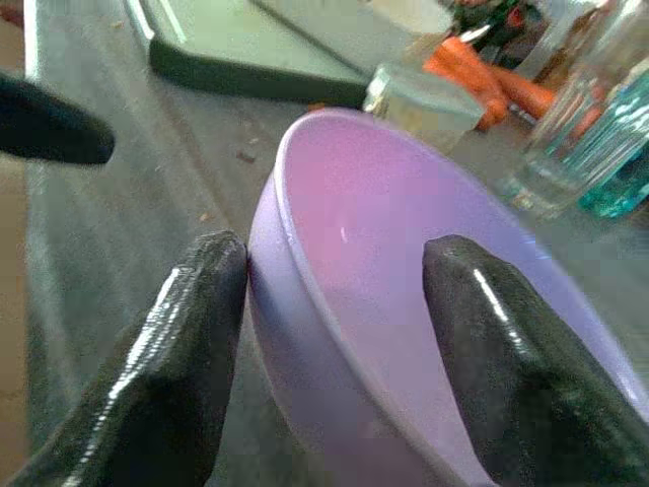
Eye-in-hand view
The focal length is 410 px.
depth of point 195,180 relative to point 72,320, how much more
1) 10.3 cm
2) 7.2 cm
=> 2) 7.2 cm
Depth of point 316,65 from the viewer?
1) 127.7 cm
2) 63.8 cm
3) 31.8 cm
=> 3) 31.8 cm
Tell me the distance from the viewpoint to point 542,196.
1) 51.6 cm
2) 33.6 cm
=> 2) 33.6 cm
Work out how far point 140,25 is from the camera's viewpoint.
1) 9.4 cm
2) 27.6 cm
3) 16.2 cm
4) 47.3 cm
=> 2) 27.6 cm
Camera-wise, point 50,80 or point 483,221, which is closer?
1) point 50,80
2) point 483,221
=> 2) point 483,221
